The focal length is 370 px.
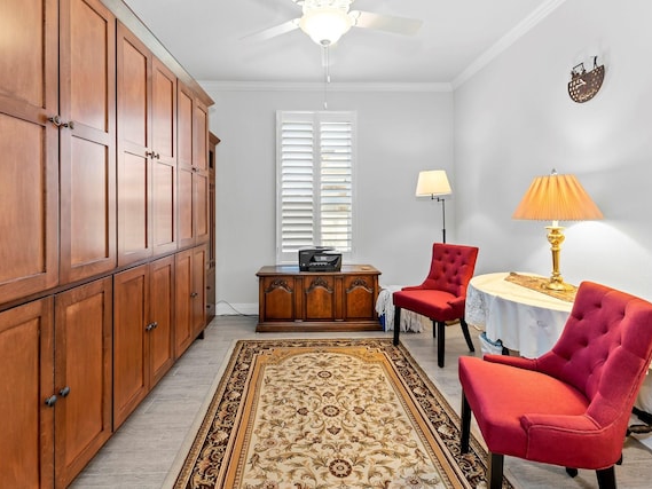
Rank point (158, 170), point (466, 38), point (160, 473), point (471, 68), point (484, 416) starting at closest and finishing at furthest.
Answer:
point (484, 416) < point (160, 473) < point (158, 170) < point (466, 38) < point (471, 68)

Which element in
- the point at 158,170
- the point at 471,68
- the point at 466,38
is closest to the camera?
the point at 158,170

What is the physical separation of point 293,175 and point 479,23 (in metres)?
2.32

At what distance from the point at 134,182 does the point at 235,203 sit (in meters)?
2.34

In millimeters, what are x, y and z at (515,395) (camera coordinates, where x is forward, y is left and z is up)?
(1581, -776, -623)

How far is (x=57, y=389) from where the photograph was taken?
4.71 ft

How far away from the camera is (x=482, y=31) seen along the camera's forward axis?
10.8ft

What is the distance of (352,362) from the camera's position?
3076mm

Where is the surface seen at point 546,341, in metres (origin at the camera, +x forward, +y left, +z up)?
(2.01, -1.14, -0.51)

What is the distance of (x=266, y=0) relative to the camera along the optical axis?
270 centimetres

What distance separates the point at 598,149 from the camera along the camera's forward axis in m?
2.41

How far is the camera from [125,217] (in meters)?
1.98

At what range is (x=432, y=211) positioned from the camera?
4.66m

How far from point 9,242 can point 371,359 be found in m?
2.62

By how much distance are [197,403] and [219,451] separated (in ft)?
1.83

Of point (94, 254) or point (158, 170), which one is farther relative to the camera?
point (158, 170)

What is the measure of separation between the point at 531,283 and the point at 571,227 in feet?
1.62

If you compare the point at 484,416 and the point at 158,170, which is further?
the point at 158,170

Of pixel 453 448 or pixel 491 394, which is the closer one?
pixel 491 394

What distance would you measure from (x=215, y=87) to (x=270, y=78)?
2.23 ft

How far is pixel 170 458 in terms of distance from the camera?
6.05ft

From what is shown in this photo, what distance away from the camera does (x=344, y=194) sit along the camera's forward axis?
4510 mm

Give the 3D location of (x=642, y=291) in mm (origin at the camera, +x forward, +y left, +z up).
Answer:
(2136, -1730, -257)
